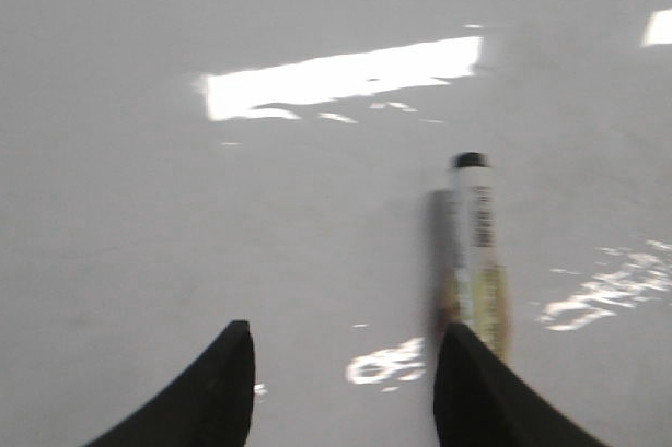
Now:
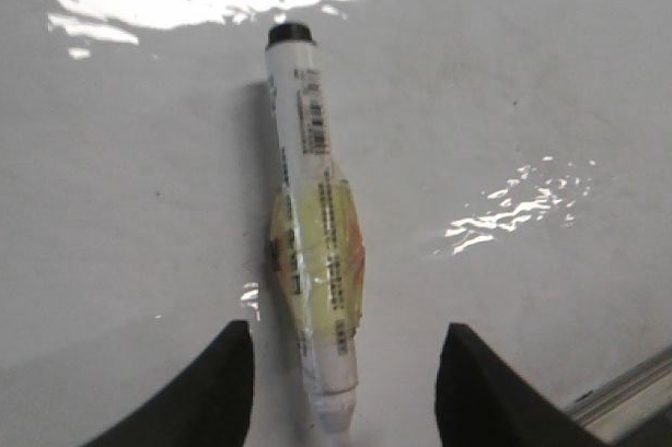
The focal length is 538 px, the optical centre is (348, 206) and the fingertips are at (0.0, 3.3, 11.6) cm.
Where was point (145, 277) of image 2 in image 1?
[355, 330]
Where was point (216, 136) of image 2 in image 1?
[406, 229]
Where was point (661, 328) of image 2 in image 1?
out of view
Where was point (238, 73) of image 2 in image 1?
[423, 184]
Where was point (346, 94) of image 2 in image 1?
[501, 198]
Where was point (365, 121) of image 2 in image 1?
[514, 218]
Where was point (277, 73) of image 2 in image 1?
[460, 190]
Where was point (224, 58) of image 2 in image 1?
[415, 174]
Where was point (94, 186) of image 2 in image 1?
[325, 265]
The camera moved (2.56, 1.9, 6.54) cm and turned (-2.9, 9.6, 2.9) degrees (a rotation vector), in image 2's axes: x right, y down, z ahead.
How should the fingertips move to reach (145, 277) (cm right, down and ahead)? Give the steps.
In image 1: (355, 330)
Lens distortion: small
Corrected for the turn = (355, 330) rotated by (2.9, -9.6, -2.9) degrees = (270, 305)
Parallax in x = 270 − 145 = 125 px
Pixels from centre = 270 − 348 = -78 px
Depth = (focal length × move right − pixels from centre × move ahead) / parallax = (538 × 2.56 − (-78) × 6.54) / 125 = (1377.28 − (-510.12)) / 125 = 1887.4 / 125 = 15.1 cm
Right of the camera = (x − centre x) × depth / focal length = (145 − 348) × 15.1 / 538 = -5.7 cm
Down from the camera = (y − centre y) × depth / focal length = (277 − 206) × 15.1 / 538 = 2.0 cm
From the fingertips = (right, down, depth) − fingertips = (-5.7, 2.0, 15.1) − (0.0, 3.3, 11.6) = (-5.7, -1.3, 3.5) cm
Between the fingers? no
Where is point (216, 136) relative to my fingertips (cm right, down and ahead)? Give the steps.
In image 1: (406, 229)
Lens distortion: small
Corrected for the turn = (406, 229) rotated by (2.9, -9.6, -2.9) degrees = (316, 201)
Parallax in x = 316 − 216 = 100 px
Pixels from centre = 316 − 348 = -32 px
Depth = (focal length × move right − pixels from centre × move ahead) / parallax = (538 × 2.56 − (-32) × 6.54) / 100 = (1377.28 − (-209.28)) / 100 = 1586.56 / 100 = 15.9 cm
Right of the camera = (x − centre x) × depth / focal length = (216 − 348) × 15.9 / 538 = -3.9 cm
Down from the camera = (y − centre y) × depth / focal length = (136 − 206) × 15.9 / 538 = -2.1 cm
From the fingertips = (right, down, depth) − fingertips = (-3.9, -2.1, 15.9) − (0.0, 3.3, 11.6) = (-3.9, -5.4, 4.3) cm
Between the fingers? no
